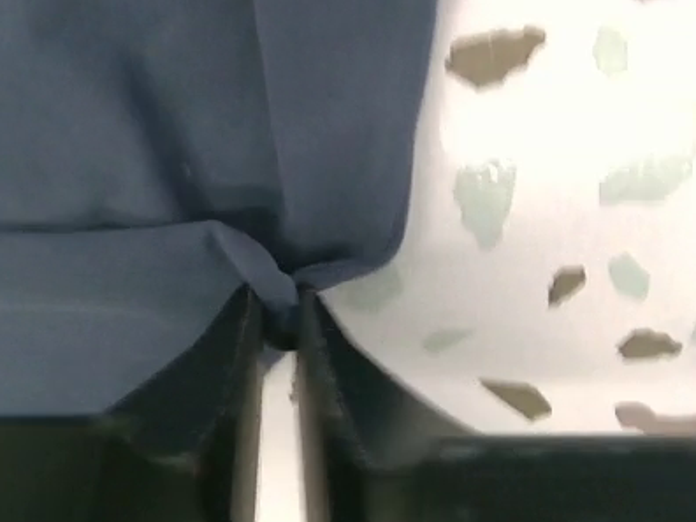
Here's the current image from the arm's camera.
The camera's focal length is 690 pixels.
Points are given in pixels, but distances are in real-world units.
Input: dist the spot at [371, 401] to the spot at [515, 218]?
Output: Somewhere around 7.8cm.
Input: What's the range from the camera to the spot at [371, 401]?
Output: Estimated at 8.7cm.
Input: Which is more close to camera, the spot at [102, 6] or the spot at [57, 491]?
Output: The spot at [57, 491].
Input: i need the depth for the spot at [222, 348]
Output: I'd estimate 10.6cm.
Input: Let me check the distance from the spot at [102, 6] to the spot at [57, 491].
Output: That's roughly 12.5cm.
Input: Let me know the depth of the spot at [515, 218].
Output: Around 15.2cm.
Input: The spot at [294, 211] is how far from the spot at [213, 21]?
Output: 4.3cm or so.
